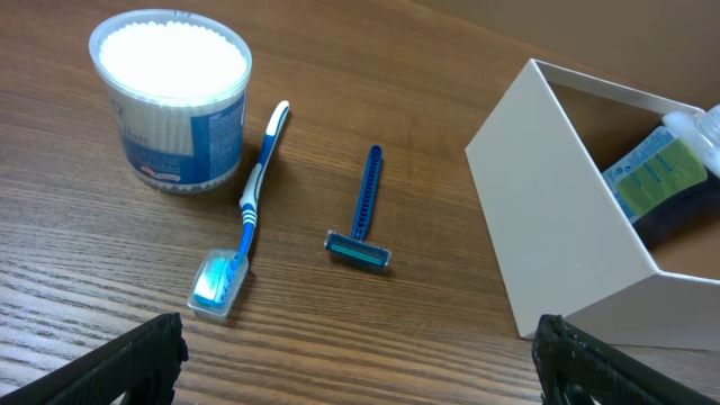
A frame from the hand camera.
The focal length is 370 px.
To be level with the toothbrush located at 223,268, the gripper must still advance 9.6 centimetres.
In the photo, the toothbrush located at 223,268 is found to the left of the gripper.
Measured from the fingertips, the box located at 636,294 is 16.9 centimetres away.
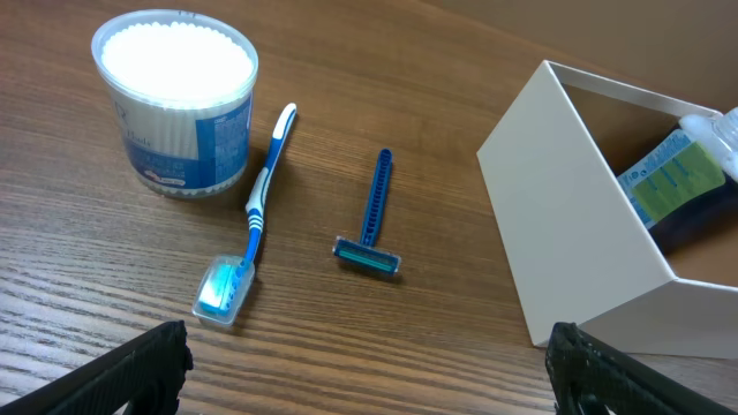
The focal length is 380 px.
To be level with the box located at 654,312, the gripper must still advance 8.2 centimetres.
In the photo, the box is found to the right of the gripper.
